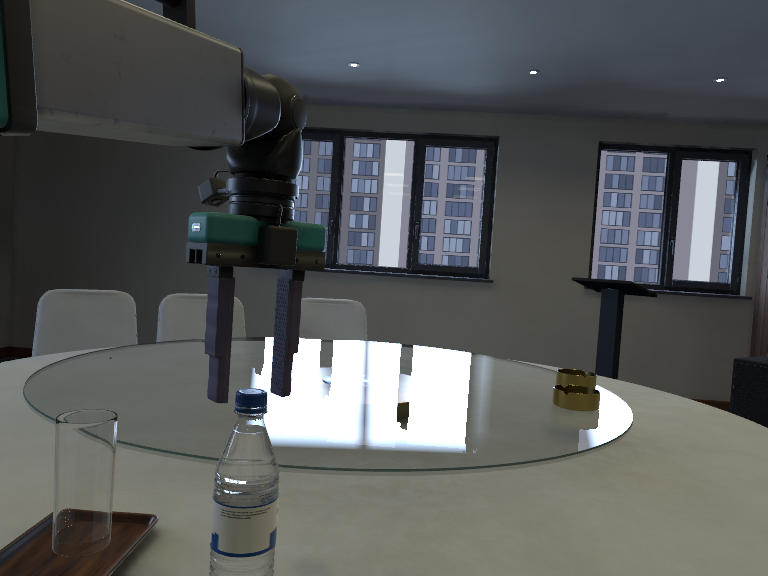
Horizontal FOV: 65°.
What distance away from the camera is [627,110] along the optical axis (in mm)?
4972

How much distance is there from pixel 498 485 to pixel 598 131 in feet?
16.052

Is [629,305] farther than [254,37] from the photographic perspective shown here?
Yes

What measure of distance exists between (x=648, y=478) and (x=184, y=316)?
2.066 m

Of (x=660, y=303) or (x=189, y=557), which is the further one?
(x=660, y=303)

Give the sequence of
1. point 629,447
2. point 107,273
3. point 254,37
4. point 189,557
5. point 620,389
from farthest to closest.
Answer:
1. point 107,273
2. point 254,37
3. point 620,389
4. point 629,447
5. point 189,557

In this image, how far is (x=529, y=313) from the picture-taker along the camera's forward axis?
5358 millimetres

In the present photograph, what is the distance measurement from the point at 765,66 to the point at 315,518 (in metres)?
4.234

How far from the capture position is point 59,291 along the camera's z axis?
246.0 centimetres

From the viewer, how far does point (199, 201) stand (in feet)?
18.164

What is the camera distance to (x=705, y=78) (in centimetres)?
407.7

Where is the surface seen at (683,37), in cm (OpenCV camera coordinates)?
(170.1, -142.3, 341.9)

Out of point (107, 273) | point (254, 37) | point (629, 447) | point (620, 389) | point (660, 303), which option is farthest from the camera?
point (107, 273)

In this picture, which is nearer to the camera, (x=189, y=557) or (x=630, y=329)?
(x=189, y=557)

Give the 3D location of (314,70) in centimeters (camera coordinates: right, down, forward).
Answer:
(-51.3, -160.6, 444.5)

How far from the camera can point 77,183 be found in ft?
18.417

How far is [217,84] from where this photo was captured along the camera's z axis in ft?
1.465

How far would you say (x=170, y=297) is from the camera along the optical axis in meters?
2.616

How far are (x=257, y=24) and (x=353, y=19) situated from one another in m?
0.612

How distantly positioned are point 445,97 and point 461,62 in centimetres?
86.4

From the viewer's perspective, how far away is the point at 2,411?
1.232 metres

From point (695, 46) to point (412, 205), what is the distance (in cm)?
258.8

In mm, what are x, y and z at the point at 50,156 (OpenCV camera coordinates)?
(-3116, -1229, 5623)
